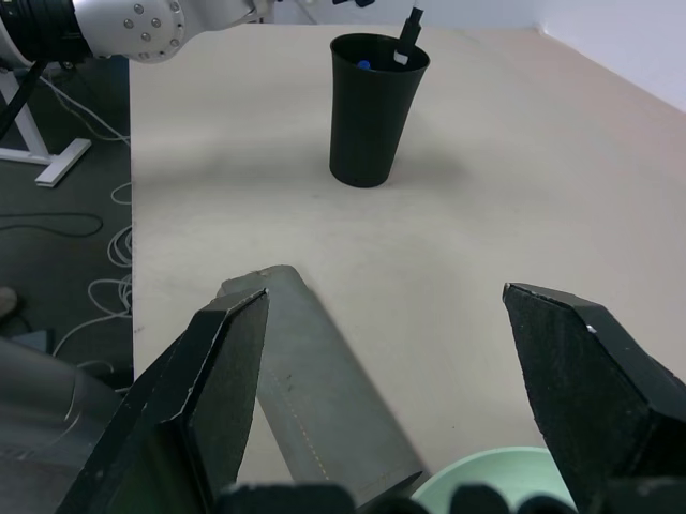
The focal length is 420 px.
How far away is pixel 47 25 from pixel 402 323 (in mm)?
314

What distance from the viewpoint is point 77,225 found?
120.5 centimetres

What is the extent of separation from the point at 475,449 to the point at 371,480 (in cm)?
7.1

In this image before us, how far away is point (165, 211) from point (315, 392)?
0.686 feet

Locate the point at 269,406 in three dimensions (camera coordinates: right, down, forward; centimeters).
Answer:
(-3.8, 8.1, 23.6)

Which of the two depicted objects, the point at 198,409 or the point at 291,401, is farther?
the point at 291,401

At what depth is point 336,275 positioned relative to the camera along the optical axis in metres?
0.325

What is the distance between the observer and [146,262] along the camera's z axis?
311 mm

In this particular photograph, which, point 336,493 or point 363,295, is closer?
point 336,493

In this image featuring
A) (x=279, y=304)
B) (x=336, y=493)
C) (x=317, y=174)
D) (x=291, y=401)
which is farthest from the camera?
(x=317, y=174)

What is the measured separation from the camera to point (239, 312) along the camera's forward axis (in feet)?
0.270

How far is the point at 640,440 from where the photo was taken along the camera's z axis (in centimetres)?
6.0

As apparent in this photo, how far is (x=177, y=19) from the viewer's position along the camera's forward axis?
300 millimetres

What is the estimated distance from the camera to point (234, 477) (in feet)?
0.250

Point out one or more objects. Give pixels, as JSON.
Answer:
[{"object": "blue-capped marker", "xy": [364, 63]}]

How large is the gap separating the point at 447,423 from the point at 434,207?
0.210 meters

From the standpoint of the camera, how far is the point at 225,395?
0.073 metres

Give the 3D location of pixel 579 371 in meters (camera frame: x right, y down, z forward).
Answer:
(0.042, 0.019, 0.073)
